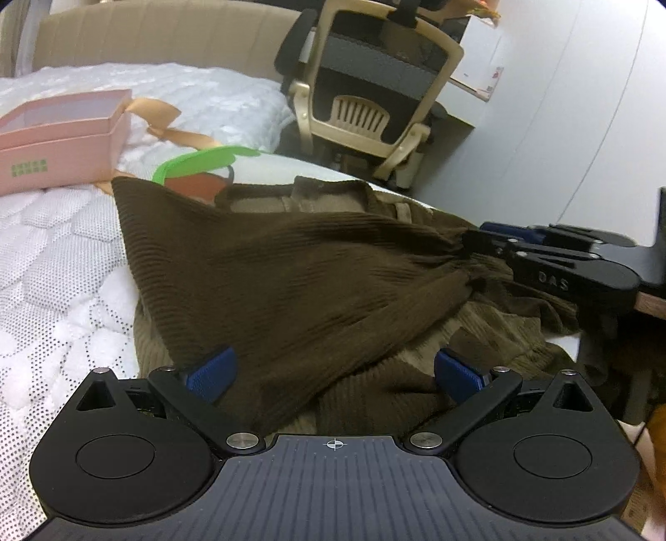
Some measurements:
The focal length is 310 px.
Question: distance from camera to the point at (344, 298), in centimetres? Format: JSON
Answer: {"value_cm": 18.1}

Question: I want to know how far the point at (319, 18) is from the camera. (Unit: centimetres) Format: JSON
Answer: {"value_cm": 71.5}

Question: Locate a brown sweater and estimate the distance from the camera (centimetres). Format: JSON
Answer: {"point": [291, 271], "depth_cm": 18.7}

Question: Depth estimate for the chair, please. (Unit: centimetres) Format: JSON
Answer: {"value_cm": 88.8}

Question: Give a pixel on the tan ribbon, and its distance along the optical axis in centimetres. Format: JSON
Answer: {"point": [166, 121], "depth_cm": 34.6}

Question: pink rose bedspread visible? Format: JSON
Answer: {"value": false}

